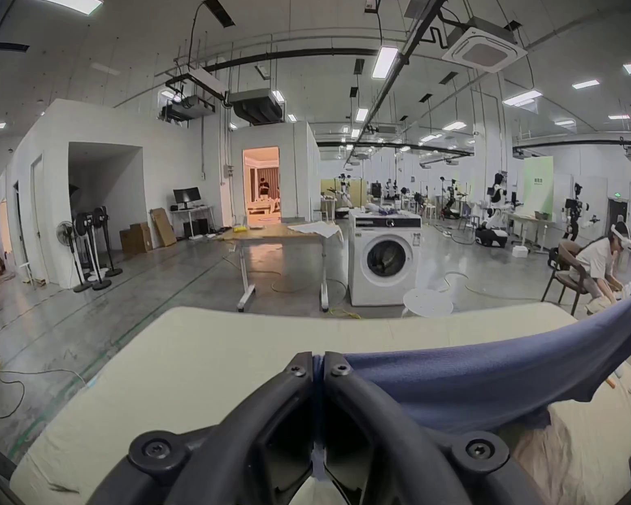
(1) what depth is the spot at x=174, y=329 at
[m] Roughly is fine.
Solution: 0.8
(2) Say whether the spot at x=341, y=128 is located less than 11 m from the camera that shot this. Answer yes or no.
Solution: yes
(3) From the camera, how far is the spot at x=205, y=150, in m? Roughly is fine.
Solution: 5.6
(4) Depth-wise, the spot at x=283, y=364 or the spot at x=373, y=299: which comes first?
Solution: spot at x=283, y=364
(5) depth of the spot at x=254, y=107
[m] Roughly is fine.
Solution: 4.9
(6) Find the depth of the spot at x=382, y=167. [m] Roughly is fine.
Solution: 7.3
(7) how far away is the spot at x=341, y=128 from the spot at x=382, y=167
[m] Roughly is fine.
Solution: 2.3
